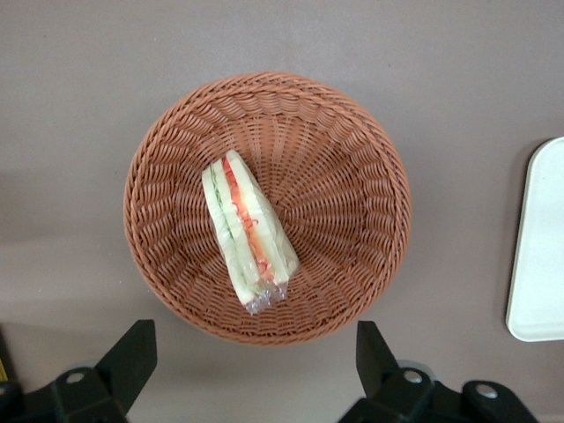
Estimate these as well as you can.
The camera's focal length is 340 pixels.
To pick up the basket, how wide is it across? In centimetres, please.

28.9

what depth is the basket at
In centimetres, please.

38.3

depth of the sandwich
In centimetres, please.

31.0

